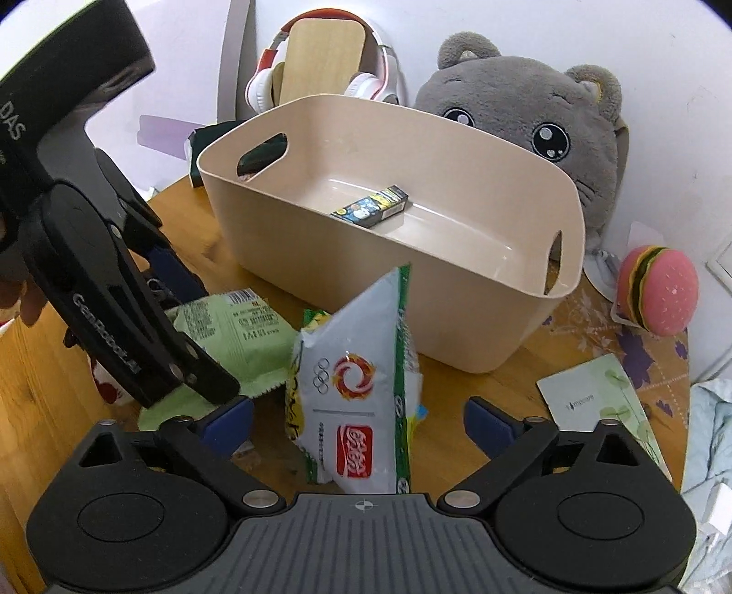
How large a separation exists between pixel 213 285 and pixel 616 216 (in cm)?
48.1

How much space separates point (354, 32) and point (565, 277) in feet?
1.32

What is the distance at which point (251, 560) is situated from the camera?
4.0cm

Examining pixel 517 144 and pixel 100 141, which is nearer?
pixel 517 144

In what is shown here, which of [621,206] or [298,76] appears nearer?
[621,206]

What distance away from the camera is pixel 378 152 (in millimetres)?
349

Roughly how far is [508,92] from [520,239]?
16.3cm

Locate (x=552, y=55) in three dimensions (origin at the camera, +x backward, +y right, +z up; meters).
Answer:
(-0.257, 0.208, 0.298)

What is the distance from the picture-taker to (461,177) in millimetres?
329

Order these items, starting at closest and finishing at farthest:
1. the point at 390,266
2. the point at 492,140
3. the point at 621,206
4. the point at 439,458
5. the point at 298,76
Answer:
1. the point at 390,266
2. the point at 439,458
3. the point at 492,140
4. the point at 621,206
5. the point at 298,76

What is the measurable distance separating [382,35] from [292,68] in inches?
5.94

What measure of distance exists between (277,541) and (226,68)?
63.3 centimetres

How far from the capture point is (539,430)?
0.08 metres

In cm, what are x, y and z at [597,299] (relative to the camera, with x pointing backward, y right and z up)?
(-33.6, 26.9, 2.2)

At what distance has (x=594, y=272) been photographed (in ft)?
1.18

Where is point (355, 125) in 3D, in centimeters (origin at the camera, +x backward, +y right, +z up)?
(-33.5, -1.5, 21.4)

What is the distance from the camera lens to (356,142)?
1.150 ft

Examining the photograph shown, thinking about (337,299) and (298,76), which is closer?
(337,299)

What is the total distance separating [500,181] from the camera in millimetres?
310

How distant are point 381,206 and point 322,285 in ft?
0.46

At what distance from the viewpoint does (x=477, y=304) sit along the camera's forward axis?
0.19 metres

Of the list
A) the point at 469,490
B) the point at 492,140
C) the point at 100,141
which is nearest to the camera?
the point at 469,490

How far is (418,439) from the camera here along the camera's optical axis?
0.768 ft
